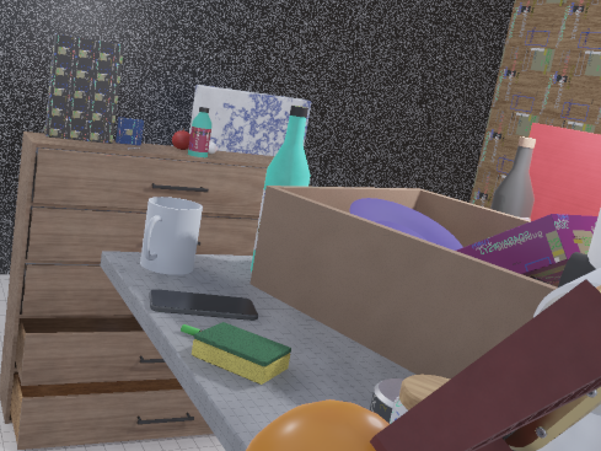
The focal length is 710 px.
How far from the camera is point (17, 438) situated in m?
1.878

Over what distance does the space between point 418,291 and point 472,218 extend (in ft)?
1.419

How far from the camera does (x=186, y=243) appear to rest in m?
1.157

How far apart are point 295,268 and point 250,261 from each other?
0.774ft

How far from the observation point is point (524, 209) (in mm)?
1411

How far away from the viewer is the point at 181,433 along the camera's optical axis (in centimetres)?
208.8

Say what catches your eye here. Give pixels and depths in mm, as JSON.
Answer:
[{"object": "sponge", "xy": [241, 352], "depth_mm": 831}, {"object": "mug", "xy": [171, 235], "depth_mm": 1141}, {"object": "phone", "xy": [202, 305], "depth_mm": 1019}]

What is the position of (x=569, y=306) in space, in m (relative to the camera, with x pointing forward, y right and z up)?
(0.278, 0.101, -0.030)

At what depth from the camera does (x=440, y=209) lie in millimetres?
1374

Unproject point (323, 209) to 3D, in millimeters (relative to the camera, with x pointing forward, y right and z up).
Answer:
(1056, 34, 24)

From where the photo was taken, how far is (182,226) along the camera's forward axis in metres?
1.143

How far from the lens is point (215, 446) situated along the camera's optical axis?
2100 millimetres

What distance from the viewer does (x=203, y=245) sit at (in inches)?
83.54
